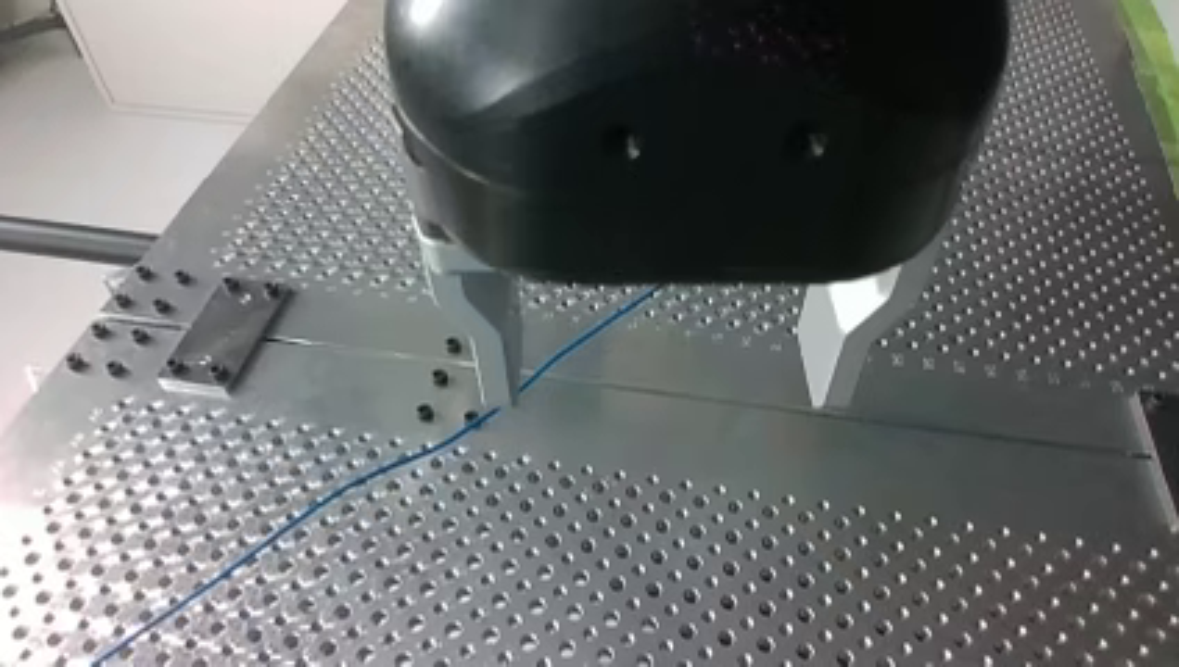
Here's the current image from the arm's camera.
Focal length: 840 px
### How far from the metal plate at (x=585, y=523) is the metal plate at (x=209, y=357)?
~27.8 centimetres

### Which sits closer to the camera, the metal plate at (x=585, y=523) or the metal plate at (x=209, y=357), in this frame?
The metal plate at (x=585, y=523)

